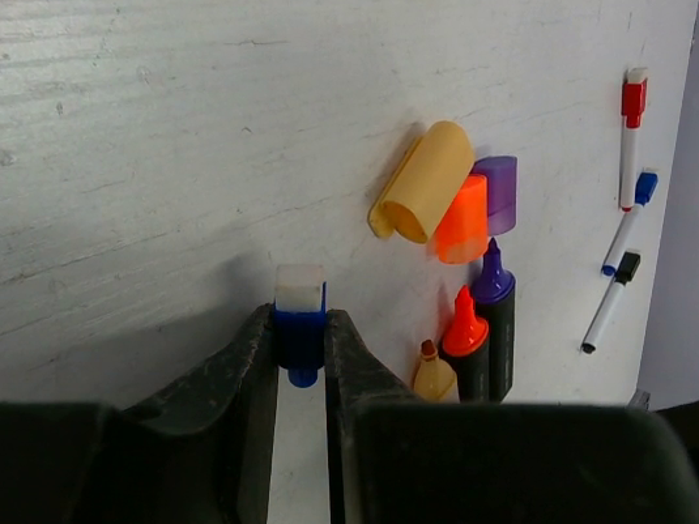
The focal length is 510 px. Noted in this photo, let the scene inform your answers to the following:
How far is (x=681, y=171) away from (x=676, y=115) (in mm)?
86

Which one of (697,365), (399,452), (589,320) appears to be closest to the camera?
(399,452)

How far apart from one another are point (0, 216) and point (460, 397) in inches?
8.03

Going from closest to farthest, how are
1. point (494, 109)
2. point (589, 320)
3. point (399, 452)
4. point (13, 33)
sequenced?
point (399, 452) < point (13, 33) < point (494, 109) < point (589, 320)

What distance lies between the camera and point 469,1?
7.81 inches

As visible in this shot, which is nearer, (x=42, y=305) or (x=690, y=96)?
(x=42, y=305)

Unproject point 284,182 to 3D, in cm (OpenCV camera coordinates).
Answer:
(-1.9, -2.3, 14.5)

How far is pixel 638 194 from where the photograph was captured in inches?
17.45

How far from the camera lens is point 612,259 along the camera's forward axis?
421mm

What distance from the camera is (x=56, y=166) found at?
0.323ft

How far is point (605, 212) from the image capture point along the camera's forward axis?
15.63 inches

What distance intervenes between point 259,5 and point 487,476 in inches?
4.98

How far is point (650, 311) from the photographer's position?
25.51 inches

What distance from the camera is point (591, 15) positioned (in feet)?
0.969

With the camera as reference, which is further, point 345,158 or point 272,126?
point 345,158

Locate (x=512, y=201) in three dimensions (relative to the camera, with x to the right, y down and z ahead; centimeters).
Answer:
(7.2, -2.6, 22.9)

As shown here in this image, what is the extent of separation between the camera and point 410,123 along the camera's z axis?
18.5cm

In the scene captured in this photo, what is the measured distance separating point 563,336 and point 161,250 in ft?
1.096

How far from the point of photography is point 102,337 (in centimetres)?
11.3

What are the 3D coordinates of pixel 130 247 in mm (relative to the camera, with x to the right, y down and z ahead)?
(-50, -3, 114)

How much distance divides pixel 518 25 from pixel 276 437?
0.202m

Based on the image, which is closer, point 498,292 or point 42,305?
point 42,305

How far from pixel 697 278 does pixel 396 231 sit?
55.9 centimetres
